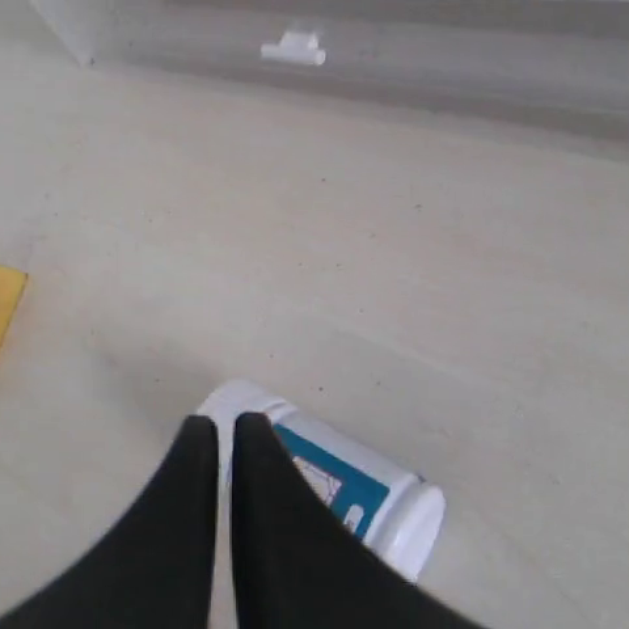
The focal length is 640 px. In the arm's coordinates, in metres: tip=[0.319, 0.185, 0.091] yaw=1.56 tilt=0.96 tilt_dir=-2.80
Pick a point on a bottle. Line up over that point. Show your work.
Bottle: at (384, 503)
Where the gripper would land: (353, 537)
Gap right in the image ≈ 0.017 m
Gap up in the image ≈ 0.002 m
Image right, in the arm's axes = (cos(yaw), sin(yaw)) = (cos(1.56), sin(1.56)) = (0.011, 1.000)
Image up, in the arm's axes = (-sin(yaw), cos(yaw)) = (-1.000, 0.011)
Move = gap right × image right + gap up × image up = 0.017 × (0.011, 1.000) + 0.002 × (-1.000, 0.011) = (-0.002, 0.017) m
Target = tip + move = (0.319, 0.185) + (-0.002, 0.017) = (0.317, 0.202) m
Distance to move = √((-0.002)² + 0.017²) = 0.017 m
Lined up to begin with (within 0.02 m)? 0.017 < 0.02, so yes
